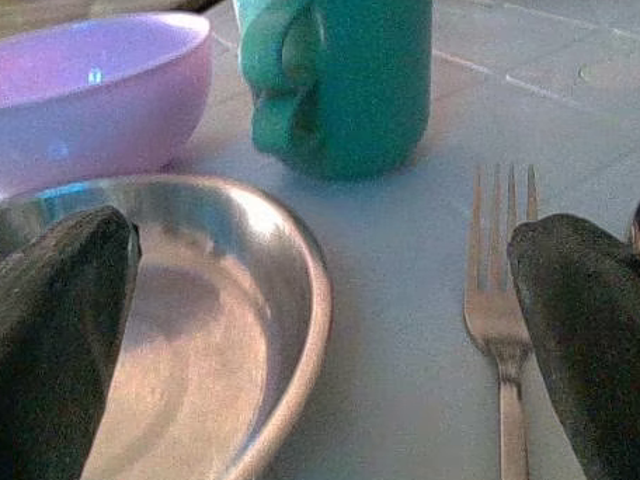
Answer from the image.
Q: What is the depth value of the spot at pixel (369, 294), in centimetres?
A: 18.3 centimetres
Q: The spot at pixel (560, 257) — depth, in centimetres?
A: 8.5 centimetres
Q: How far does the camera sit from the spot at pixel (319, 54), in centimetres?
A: 19.1 centimetres
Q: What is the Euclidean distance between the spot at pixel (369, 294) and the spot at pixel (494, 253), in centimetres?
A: 4.3 centimetres
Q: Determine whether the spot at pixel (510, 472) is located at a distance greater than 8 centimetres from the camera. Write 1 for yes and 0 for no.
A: 1
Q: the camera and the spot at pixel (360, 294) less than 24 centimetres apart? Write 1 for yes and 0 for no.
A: 1
